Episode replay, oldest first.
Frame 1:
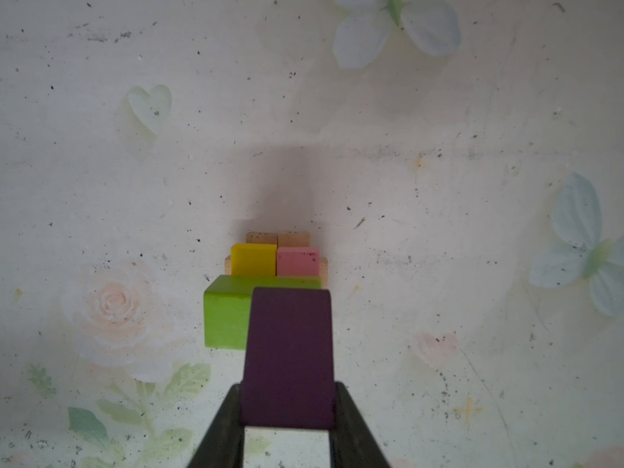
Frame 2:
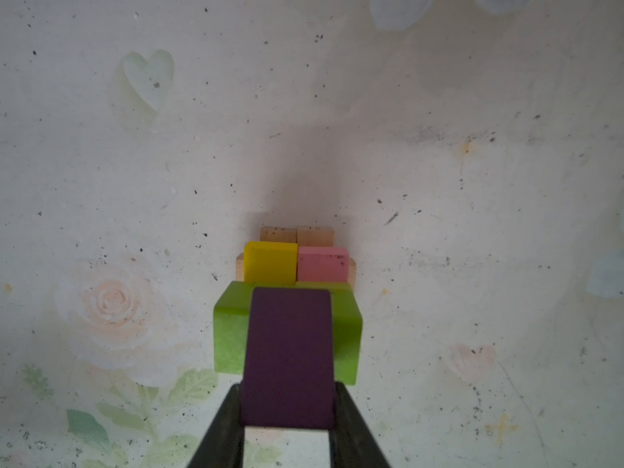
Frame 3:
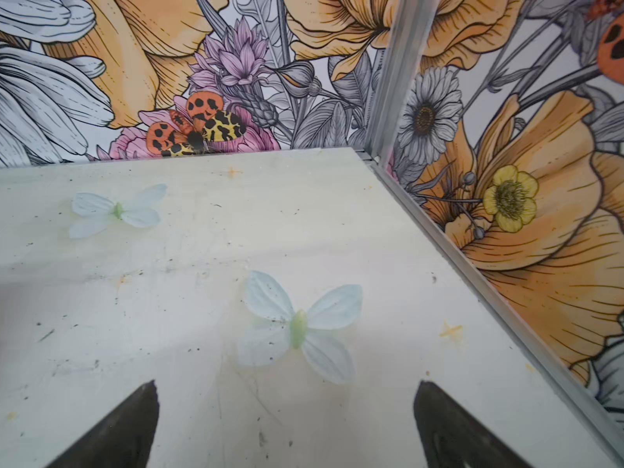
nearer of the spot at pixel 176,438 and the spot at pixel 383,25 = spot at pixel 176,438
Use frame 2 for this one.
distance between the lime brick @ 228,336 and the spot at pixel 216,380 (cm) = 14
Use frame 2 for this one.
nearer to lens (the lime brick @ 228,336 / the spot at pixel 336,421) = spot at pixel 336,421
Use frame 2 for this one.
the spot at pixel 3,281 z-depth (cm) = 19
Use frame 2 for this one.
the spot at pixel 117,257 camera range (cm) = 19
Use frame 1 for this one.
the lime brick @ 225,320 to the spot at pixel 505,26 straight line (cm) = 26
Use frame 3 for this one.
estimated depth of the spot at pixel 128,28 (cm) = 31
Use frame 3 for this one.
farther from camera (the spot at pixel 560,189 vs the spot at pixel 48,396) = spot at pixel 560,189
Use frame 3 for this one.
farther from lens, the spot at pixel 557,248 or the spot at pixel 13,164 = spot at pixel 13,164
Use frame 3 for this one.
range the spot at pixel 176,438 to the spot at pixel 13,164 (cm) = 46
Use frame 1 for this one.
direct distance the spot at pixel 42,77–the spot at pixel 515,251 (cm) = 39
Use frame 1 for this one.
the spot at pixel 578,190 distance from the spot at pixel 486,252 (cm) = 8
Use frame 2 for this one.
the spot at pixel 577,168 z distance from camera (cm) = 18
